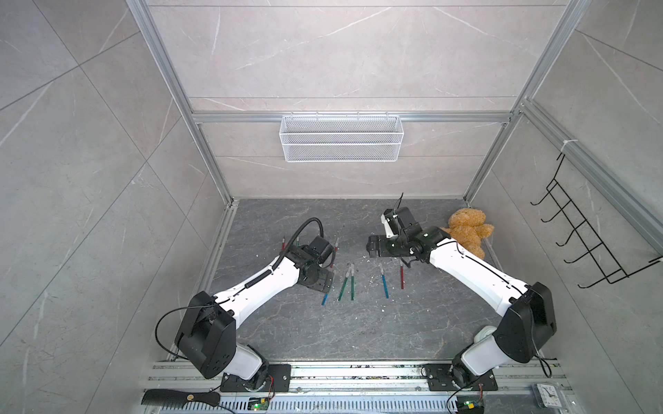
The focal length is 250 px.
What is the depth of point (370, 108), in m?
0.930
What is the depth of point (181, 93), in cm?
85.8
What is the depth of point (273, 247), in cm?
105.9
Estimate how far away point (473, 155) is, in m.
1.096
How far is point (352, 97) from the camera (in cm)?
89.2
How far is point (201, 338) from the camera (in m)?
0.447
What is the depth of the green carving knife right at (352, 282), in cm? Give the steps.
Edges: (352, 264), (352, 300)
True size ≈ 13.8 cm
Size in pixels = 300 − 264 = 36 px
Depth = focal length × true size / size in pixels = 250 × 13.8 / 36 = 95.8 cm
